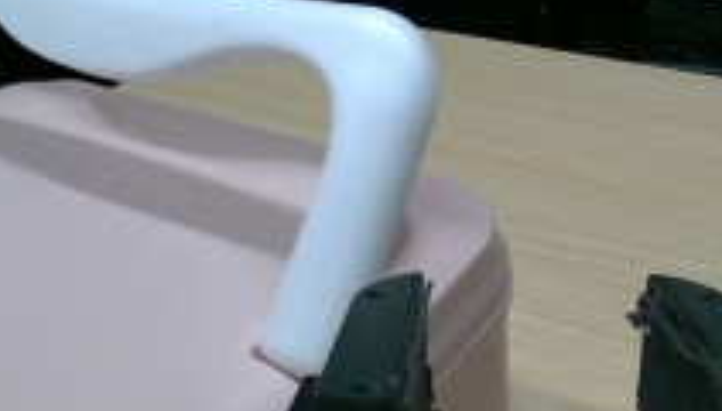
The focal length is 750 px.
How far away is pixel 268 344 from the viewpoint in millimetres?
152

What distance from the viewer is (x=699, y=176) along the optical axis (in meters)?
0.45

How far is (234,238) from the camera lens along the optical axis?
188 millimetres

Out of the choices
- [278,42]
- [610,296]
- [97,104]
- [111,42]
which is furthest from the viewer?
[610,296]

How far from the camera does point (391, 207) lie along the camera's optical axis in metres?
0.15

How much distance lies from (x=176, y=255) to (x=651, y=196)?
1.098 feet

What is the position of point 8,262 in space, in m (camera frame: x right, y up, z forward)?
(-0.085, -0.015, 0.195)

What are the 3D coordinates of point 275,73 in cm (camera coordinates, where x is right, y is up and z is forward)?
(-6.9, 11.1, 66.8)

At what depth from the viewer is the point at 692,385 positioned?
0.08m

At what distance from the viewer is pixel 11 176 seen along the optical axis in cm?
23.0

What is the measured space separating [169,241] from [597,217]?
30.1cm

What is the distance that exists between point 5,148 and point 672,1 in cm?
229.9

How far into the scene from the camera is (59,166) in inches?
9.12

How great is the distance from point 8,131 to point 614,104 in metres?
0.41

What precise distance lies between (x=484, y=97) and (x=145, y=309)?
0.44 meters

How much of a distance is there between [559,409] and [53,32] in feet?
0.77

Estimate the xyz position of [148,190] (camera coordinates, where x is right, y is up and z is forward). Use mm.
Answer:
(-56, 3, 214)

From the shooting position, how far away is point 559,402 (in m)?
0.32

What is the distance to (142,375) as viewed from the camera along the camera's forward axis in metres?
0.15

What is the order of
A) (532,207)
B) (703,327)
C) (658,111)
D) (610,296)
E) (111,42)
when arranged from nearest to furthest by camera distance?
(703,327), (111,42), (610,296), (532,207), (658,111)

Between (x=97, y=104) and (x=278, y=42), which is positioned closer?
(x=278, y=42)

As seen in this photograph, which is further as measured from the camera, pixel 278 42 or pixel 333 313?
pixel 278 42

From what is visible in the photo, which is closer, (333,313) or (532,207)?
(333,313)
